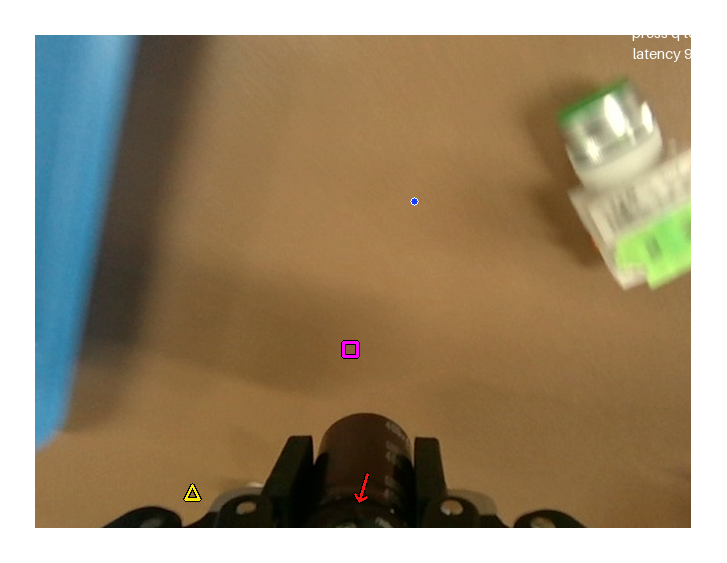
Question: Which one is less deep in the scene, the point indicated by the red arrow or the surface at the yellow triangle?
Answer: The point indicated by the red arrow

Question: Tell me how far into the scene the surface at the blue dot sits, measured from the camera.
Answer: 7.6in

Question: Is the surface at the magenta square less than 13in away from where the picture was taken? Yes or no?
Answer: Yes

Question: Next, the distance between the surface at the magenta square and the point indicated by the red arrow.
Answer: 3.8in

